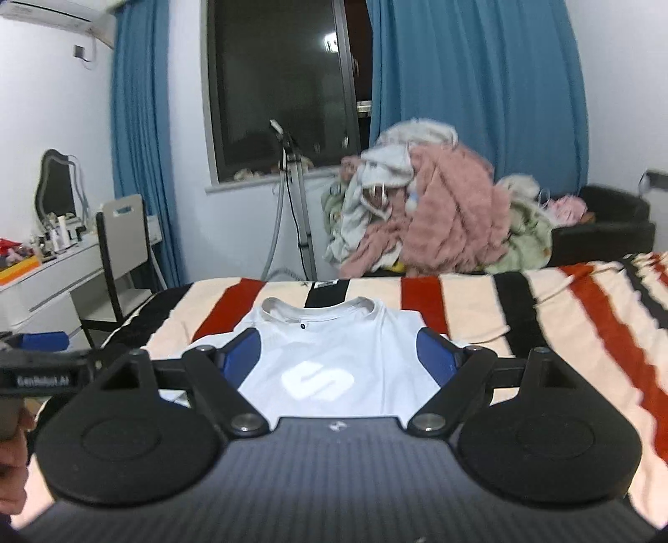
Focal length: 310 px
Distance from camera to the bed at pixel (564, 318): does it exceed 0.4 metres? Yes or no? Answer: Yes
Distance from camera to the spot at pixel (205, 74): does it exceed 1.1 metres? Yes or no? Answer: Yes
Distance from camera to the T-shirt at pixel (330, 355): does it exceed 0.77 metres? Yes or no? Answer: No
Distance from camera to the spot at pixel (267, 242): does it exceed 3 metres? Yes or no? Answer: No
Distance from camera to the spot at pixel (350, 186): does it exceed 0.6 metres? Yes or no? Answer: Yes
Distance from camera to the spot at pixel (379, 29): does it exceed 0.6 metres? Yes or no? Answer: Yes
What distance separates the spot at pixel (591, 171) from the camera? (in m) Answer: About 1.44 metres
